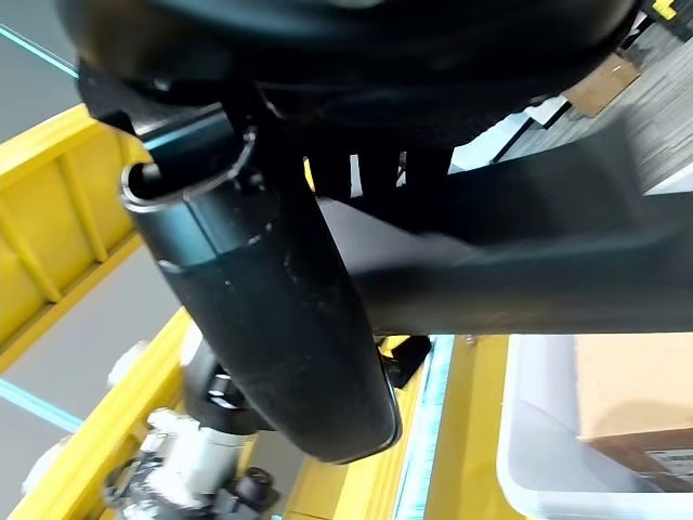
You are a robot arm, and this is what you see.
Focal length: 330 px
[request] So which is further, the spot at (615, 316) or the spot at (193, 343)? Reply in plain English.
[reply] I'd go with the spot at (193, 343).
[request] What's the distance to the spot at (370, 312) from the camera position? Reply in plain English.
[reply] Depth: 10.2cm.
[request] Estimate the extra distance from the camera to the spot at (566, 424) compared with the spot at (650, 381). Reply in plain English.
[reply] About 6.8cm.
[request] Please give distance of the spot at (566, 424) from the spot at (337, 215). Reply in plain English.
[reply] Roughly 55.3cm.
[request] Need depth of the spot at (416, 311) from the camera. Reply in plain English.
[reply] 10.0cm or so.
[request] Is the spot at (337, 215) out past 18cm from the camera? Return a boolean.
[reply] False
[request] Can you measure the spot at (193, 343) to the spot at (650, 381)? Reply in plain English.
[reply] They're about 53.1cm apart.
